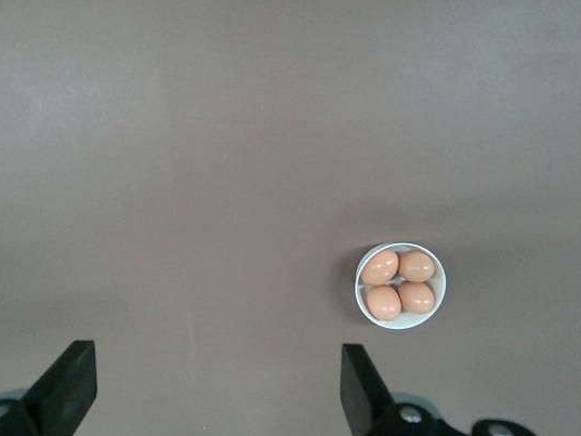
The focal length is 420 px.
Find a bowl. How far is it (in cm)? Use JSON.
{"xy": [409, 319], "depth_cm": 56.2}
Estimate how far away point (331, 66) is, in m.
0.54
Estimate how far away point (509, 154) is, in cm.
55.9
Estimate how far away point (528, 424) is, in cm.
62.4
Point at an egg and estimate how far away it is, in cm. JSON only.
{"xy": [380, 268], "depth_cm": 54.2}
